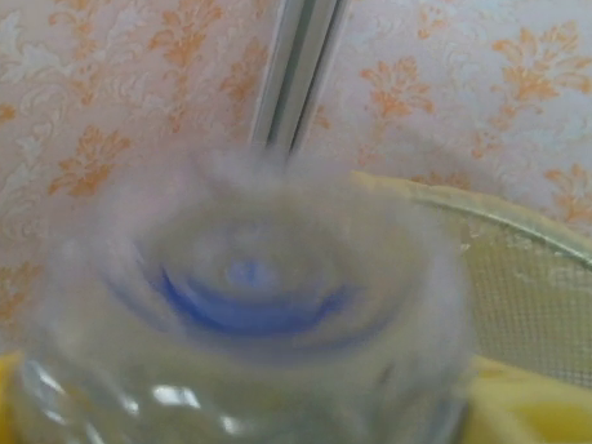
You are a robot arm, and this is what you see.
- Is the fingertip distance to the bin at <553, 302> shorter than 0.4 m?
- Yes.
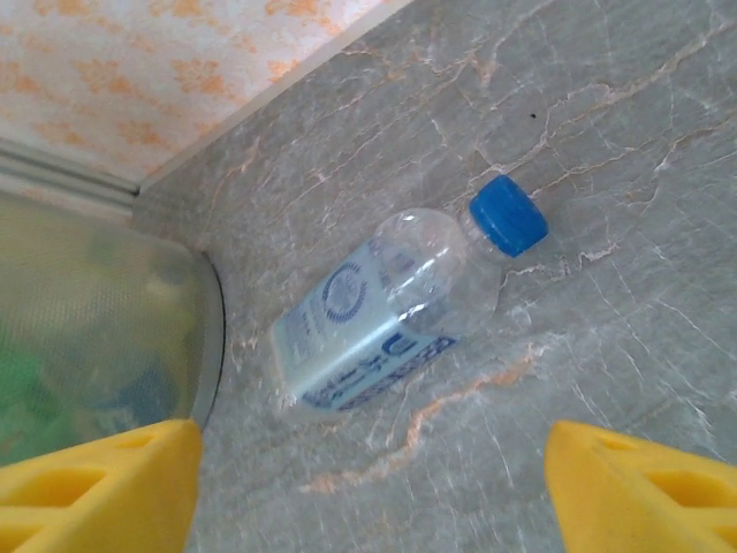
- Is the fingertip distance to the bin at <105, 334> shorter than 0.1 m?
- No.
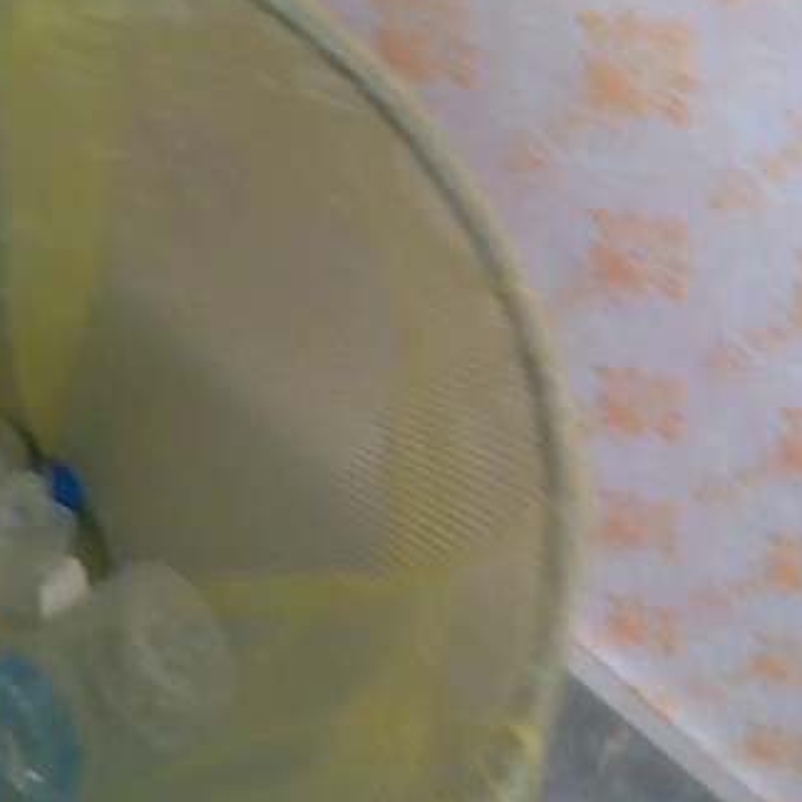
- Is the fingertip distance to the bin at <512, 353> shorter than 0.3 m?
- Yes.
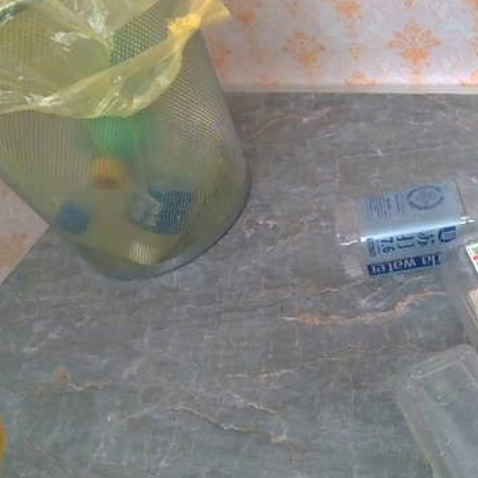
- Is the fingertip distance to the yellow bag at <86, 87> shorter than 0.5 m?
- Yes.
